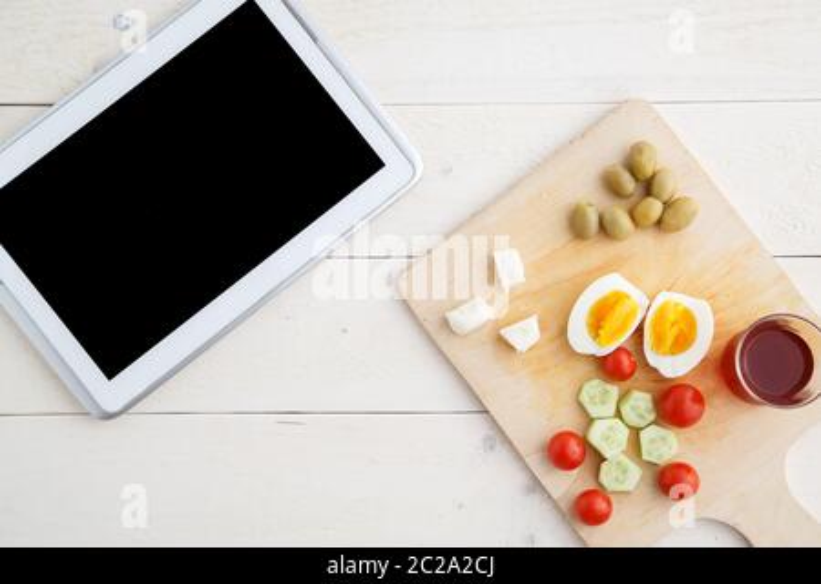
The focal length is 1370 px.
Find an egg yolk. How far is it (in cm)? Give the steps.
Pixel: (612, 318)
Edges: (595, 340), (628, 294)
Span in the image = sqrt((628 - 595)**2 + (340 - 294)**2) = 57 px
True span ~ 3.5 cm
Depth = focal length * true span / span in the image = 1370 * 3.5 / 57 = 84.1 cm
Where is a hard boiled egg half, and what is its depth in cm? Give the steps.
Pixel: (677, 333)
Edges: (668, 376), (685, 296)
Span in the image = sqrt((685 - 668)**2 + (376 - 296)**2) = 82 px
True span ~ 5.1 cm
Depth = focal length * true span / span in the image = 1370 * 5.1 / 82 = 85.2 cm
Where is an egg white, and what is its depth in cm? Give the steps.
Pixel: (694, 351)
Edges: (666, 376), (694, 298)
Span in the image = sqrt((694 - 666)**2 + (376 - 298)**2) = 83 px
True span ~ 5.2 cm
Depth = focal length * true span / span in the image = 1370 * 5.2 / 83 = 85.8 cm
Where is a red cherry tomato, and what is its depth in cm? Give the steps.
Pixel: (681, 406)
Edges: (659, 409), (703, 402)
Span in the image = sqrt((703 - 659)**2 + (409 - 402)**2) = 45 px
True span ~ 2.8 cm
Depth = focal length * true span / span in the image = 1370 * 2.8 / 45 = 85.2 cm
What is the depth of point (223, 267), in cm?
85.1
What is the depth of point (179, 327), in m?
0.85
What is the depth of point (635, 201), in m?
0.87
